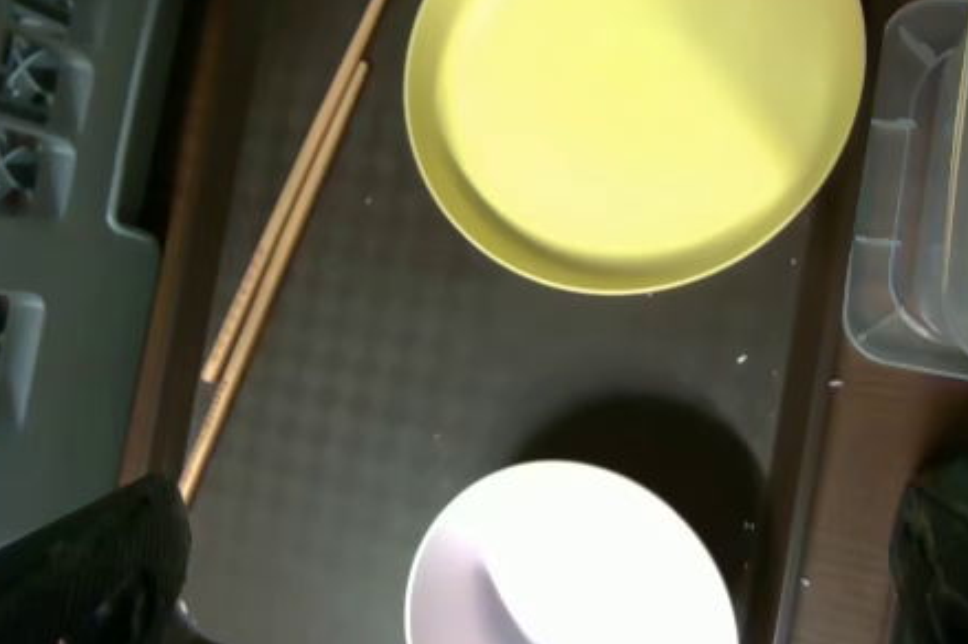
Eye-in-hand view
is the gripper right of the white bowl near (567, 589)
No
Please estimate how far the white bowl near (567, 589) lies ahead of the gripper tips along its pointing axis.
0.142 m
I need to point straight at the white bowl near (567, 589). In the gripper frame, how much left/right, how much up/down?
0.015 m right, 0.165 m down
